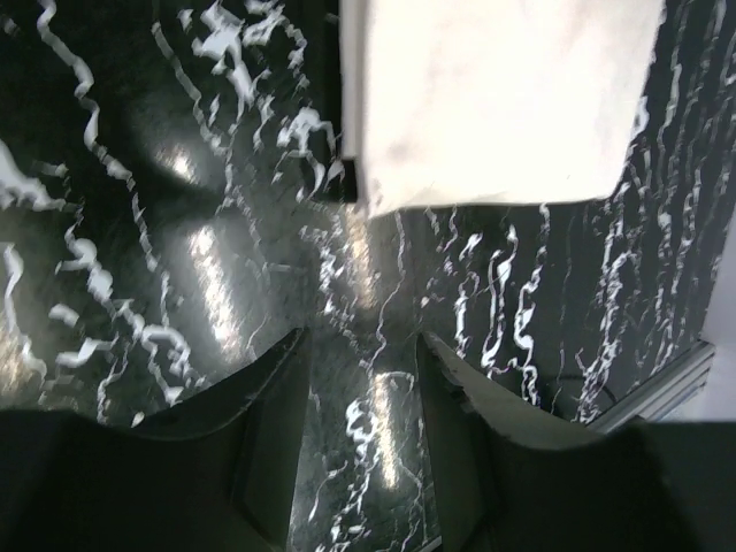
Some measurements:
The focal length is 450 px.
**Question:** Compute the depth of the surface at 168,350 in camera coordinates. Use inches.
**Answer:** 9.0 inches.

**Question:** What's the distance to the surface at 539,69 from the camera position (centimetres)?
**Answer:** 25.8 centimetres.

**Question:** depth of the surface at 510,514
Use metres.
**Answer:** 0.061 metres.

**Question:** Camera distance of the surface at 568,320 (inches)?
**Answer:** 17.0 inches.

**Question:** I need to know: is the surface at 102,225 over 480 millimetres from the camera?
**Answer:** No.

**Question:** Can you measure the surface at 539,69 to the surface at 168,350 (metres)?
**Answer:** 0.258 metres.

